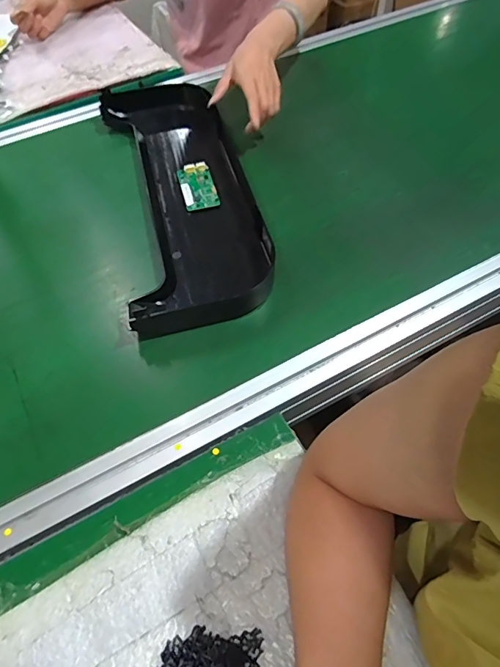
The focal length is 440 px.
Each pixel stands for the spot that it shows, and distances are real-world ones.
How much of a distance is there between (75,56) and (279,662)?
1041 millimetres

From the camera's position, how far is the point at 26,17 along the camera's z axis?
87.7 cm

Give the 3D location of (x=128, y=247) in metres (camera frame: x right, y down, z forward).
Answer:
(-0.167, -0.119, 0.604)

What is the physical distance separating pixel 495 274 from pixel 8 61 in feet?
3.166

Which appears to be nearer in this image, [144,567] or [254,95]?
[144,567]

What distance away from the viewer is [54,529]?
40.5cm

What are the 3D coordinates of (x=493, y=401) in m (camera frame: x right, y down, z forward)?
(0.085, 0.024, 0.153)

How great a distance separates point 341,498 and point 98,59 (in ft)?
3.039

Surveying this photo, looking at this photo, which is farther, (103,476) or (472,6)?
(472,6)

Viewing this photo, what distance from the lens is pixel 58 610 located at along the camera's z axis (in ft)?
1.176

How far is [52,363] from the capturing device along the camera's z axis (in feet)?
1.669

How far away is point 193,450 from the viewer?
17.30 inches

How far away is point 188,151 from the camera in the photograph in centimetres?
68.7

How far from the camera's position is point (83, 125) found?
0.751 m

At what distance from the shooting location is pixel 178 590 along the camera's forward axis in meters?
0.364

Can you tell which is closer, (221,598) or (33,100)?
(221,598)

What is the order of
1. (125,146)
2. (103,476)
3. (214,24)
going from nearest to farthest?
(103,476)
(125,146)
(214,24)

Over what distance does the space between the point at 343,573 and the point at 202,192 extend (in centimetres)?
52.0

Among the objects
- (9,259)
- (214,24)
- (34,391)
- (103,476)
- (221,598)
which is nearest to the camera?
(221,598)

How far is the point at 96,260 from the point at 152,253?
0.270 ft

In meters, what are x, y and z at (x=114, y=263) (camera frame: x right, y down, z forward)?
(-0.183, -0.094, 0.591)

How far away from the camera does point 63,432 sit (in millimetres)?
472

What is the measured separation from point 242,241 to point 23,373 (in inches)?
12.23
